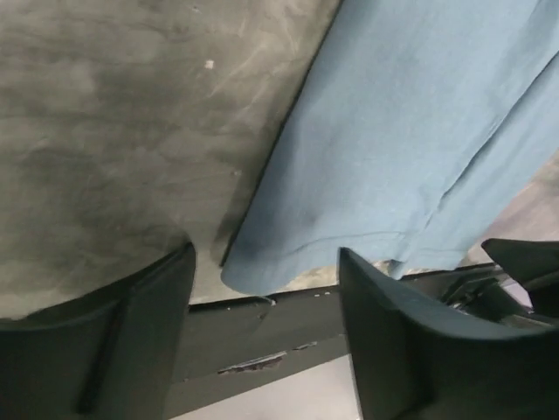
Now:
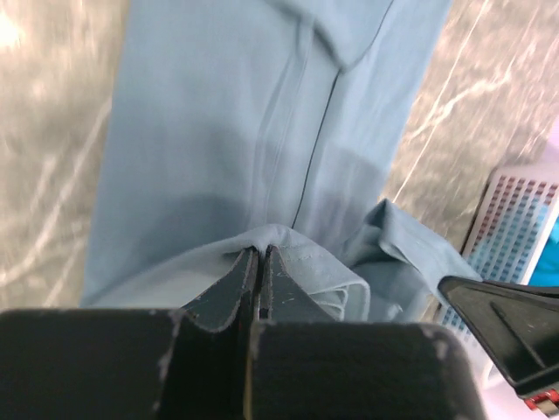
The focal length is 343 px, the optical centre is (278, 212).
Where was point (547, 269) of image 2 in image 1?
out of view
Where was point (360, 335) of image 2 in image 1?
on the gripper
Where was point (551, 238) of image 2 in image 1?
out of view
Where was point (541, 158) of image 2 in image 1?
out of view
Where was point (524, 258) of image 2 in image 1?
out of view
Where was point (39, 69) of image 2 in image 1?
out of view
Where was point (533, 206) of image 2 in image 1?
out of view
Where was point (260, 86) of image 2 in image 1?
out of view
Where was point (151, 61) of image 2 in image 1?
out of view
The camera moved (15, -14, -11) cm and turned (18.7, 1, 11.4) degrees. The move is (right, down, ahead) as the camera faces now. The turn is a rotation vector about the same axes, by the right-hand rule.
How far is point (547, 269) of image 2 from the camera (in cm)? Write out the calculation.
Same point in image 1: out of view, so can't triangulate
Estimated depth ≈ 46.0 cm
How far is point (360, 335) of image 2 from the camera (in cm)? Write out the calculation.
Same point in image 1: it moves with the camera, so can't triangulate
Estimated depth ≈ 3.3 cm
